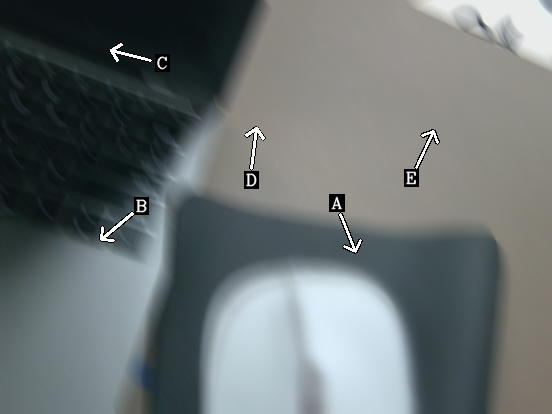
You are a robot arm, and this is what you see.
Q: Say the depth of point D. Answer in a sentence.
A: In camera coordinates, point D has a depth of 325 millimetres.
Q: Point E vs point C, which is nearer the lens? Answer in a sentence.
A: The nearer to the camera, of point E and point C, is point C.
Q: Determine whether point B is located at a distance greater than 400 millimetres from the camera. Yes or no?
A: No.
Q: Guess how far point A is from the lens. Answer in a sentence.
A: The camera is separated from point A by 294 millimetres.
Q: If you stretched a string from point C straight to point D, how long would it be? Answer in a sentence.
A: Measured in 3D, the distance from point C to point D is 99 millimetres.
